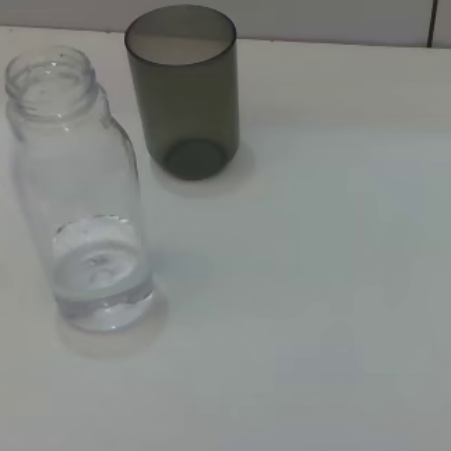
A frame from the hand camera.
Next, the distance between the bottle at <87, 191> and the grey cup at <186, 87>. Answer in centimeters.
Approximately 12.0 cm.
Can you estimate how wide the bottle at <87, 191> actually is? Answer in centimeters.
Approximately 5.6 cm.
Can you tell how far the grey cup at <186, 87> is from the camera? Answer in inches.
Approximately 19.3 in.
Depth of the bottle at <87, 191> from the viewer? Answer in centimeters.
Approximately 39.5 cm.
